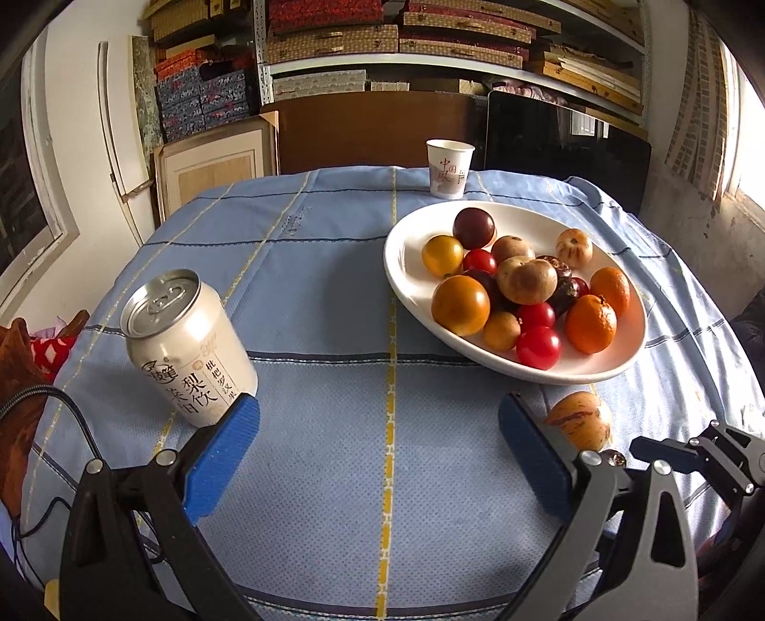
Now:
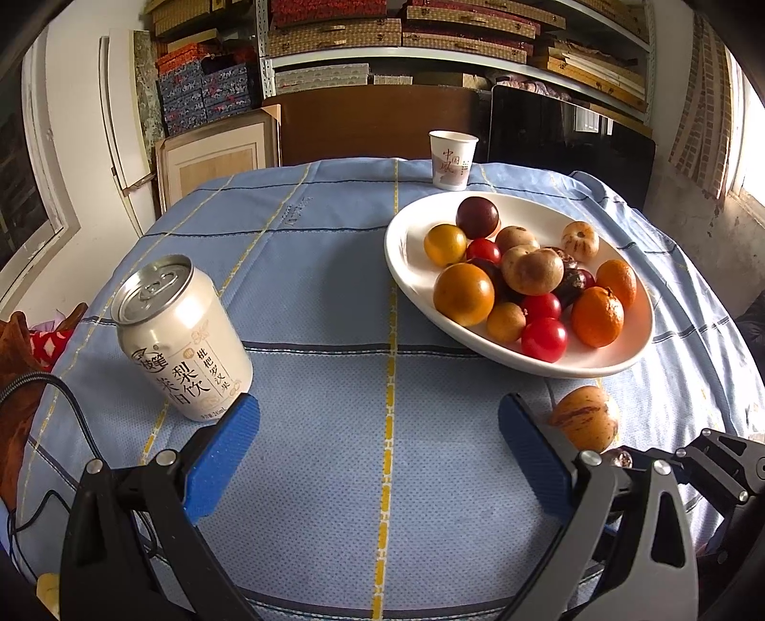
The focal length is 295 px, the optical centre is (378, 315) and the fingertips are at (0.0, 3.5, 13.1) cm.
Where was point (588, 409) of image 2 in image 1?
[580, 414]
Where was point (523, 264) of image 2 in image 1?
[518, 275]
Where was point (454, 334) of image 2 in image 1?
[452, 343]
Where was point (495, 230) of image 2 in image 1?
[491, 240]
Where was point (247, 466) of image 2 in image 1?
[254, 473]
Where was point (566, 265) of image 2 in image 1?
[560, 274]
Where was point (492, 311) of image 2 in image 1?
[488, 321]
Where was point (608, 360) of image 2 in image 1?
[601, 366]
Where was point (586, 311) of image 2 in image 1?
[579, 318]
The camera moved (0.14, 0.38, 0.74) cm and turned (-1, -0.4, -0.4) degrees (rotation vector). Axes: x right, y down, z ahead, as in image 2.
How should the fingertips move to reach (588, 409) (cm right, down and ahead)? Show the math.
In image 1: (580, 414)
Lens distortion: too large to triangulate
Estimated depth ≈ 12.4 cm
Right of the camera ≈ 11.4 cm
Down from the camera ≈ 5.1 cm
From the fingertips = (right, down, depth) - fingertips = (11.4, 5.1, 12.4) - (0.0, 3.5, 13.1) = (11.4, 1.6, -0.7) cm
Would closing now pinch that exact spot? no
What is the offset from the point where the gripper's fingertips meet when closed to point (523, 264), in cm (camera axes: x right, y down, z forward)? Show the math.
In image 1: (518, 275)
Lens distortion: too large to triangulate
Estimated depth ≈ 16.7 cm
Right of the camera ≈ 9.1 cm
Down from the camera ≈ -3.1 cm
From the fingertips = (right, down, depth) - fingertips = (9.1, -3.1, 16.7) - (0.0, 3.5, 13.1) = (9.1, -6.6, 3.6) cm
Would closing now pinch that exact spot? no
